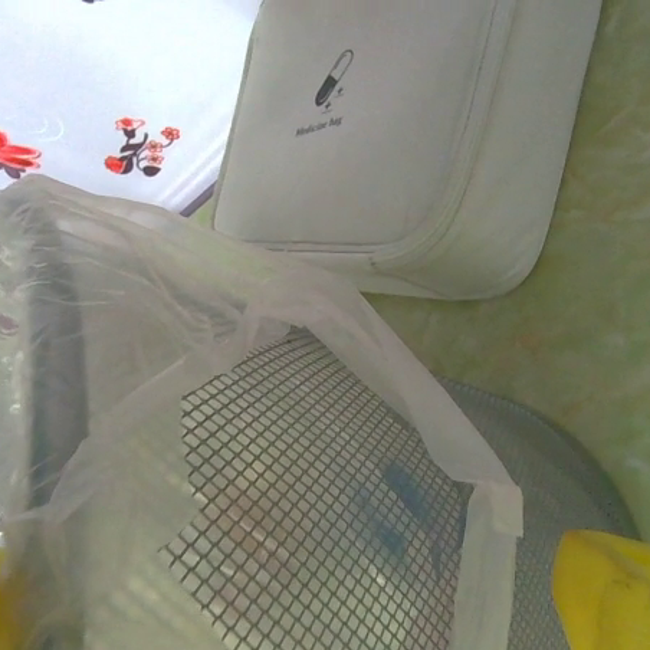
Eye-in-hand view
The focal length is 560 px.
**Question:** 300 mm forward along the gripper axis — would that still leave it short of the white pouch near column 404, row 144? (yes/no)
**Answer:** No.

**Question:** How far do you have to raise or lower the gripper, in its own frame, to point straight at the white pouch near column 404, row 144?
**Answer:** 44 mm up.

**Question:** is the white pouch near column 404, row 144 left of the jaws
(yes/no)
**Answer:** No.

